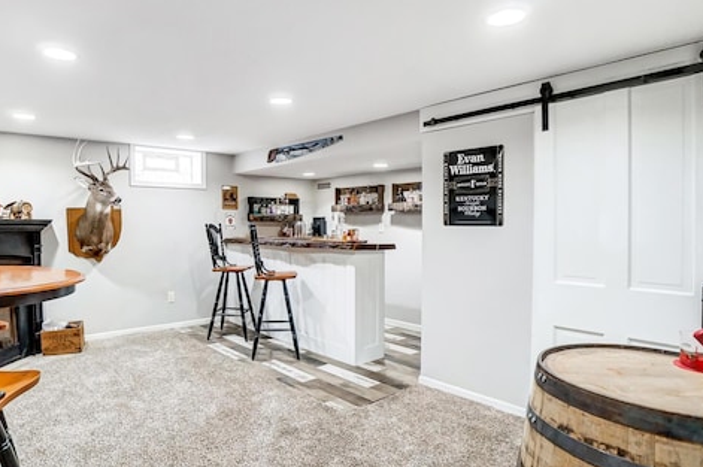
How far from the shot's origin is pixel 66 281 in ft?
5.34

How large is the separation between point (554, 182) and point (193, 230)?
4.20 m

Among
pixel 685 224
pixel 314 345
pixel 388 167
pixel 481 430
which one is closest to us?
pixel 685 224

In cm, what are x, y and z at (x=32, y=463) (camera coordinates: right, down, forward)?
(-172, 123, 220)

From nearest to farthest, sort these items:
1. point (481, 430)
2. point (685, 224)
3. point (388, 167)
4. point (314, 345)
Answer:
point (685, 224) → point (481, 430) → point (314, 345) → point (388, 167)

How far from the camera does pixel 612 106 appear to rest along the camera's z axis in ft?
8.47

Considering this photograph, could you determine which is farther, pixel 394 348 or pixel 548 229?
pixel 394 348

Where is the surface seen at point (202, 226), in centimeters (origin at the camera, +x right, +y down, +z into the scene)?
(-197, -10, 546)

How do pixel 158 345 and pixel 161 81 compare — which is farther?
pixel 158 345

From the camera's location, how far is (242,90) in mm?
2922

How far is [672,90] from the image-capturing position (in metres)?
2.40

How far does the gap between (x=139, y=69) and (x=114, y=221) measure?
9.02ft

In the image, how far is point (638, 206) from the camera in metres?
2.52

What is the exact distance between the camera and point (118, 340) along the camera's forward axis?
4.53m

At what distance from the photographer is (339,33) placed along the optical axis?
2.08 metres

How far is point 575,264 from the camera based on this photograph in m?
2.74

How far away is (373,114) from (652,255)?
2.16 meters

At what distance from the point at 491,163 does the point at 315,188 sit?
4111mm

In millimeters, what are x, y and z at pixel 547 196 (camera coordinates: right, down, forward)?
(1207, -240, 2823)

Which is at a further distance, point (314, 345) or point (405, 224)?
point (405, 224)

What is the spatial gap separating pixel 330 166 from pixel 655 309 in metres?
3.56

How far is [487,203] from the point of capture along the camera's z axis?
3126 mm

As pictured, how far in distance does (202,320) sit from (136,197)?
1.78 meters
